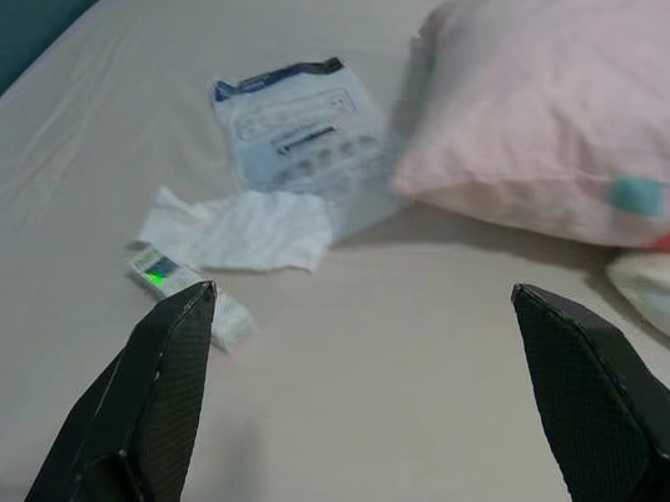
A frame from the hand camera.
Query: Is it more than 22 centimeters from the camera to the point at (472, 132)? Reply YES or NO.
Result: YES
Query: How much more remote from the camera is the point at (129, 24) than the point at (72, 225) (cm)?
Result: 28.3 centimeters
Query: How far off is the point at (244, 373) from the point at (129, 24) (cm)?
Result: 67.8 centimeters
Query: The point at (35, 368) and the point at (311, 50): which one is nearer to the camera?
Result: The point at (35, 368)
